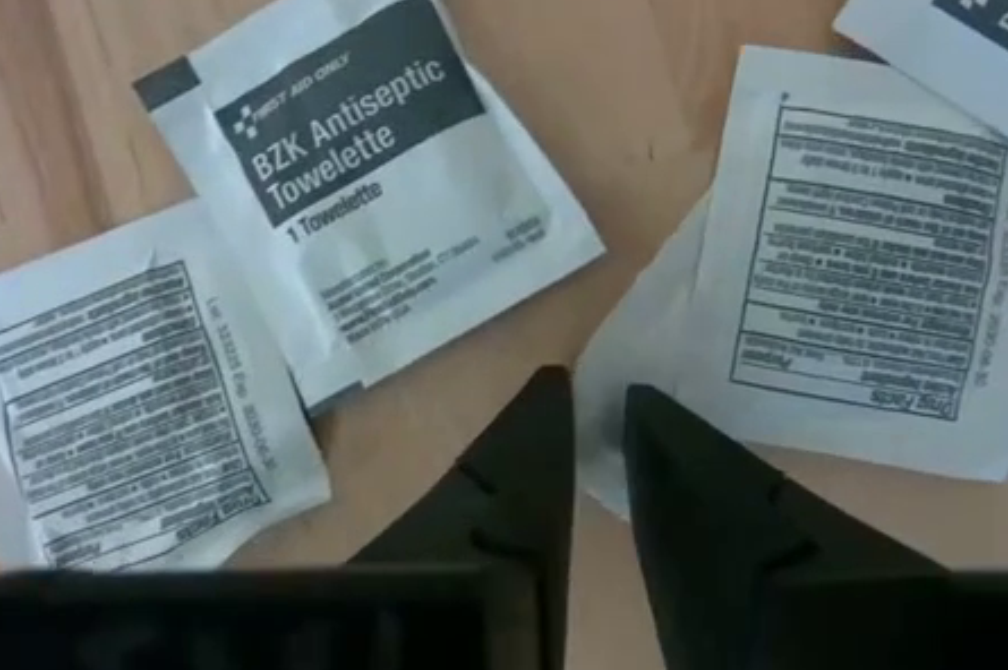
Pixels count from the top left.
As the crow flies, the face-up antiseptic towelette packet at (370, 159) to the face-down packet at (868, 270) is 0.07m.
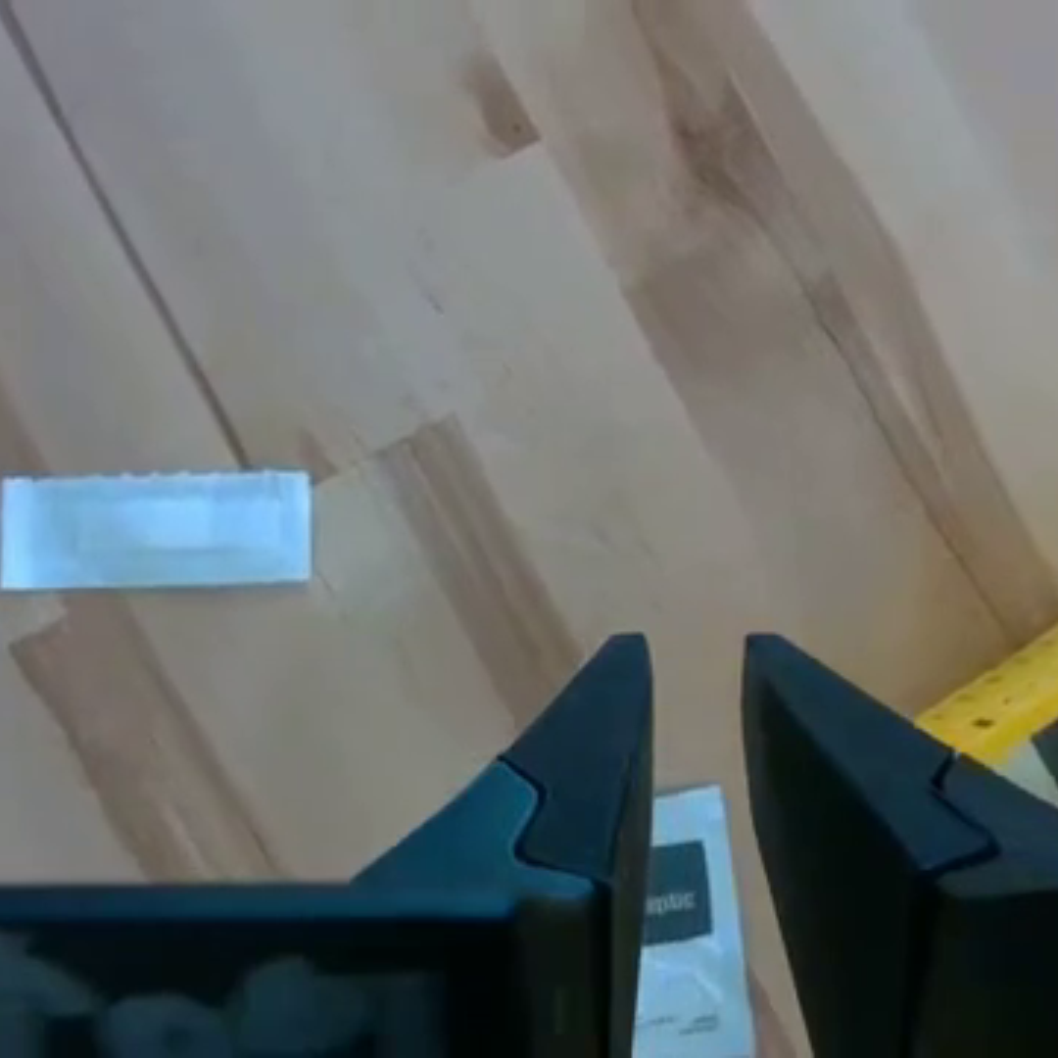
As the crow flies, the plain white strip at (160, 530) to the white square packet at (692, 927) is 0.14m.
